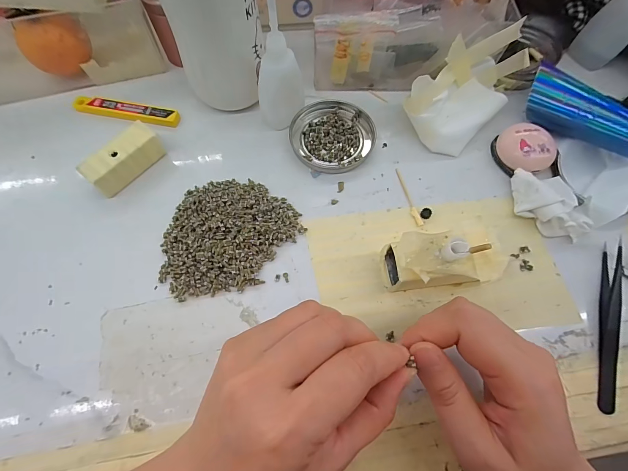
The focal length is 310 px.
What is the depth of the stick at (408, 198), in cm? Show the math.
Endpoints: (395, 169), (422, 226)
Actual span ≈ 5.6 cm
Span in the image = sqrt((422 - 395)^2 + (226 - 169)^2) = 63 px
Depth = focal length * actual span / span in the image = 310 * 5.6 / 63 = 27.6 cm
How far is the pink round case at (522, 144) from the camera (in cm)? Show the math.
Endpoints: (495, 147), (557, 147)
Actual span ≈ 5.6 cm
Span in the image = 557 - 495 = 62 px
Depth = focal length * actual span / span in the image = 310 * 5.6 / 62 = 28.0 cm
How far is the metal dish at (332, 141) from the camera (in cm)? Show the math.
Endpoints: (288, 135), (376, 135)
Actual span ≈ 8.4 cm
Span in the image = 376 - 288 = 88 px
Depth = focal length * actual span / span in the image = 310 * 8.4 / 88 = 29.6 cm
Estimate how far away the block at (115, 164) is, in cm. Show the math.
Endpoints: (91, 183), (154, 133)
Actual span ≈ 7.0 cm
Span in the image = sqrt((154 - 91)^2 + (183 - 133)^2) = 80 px
Depth = focal length * actual span / span in the image = 310 * 7.0 / 80 = 27.1 cm
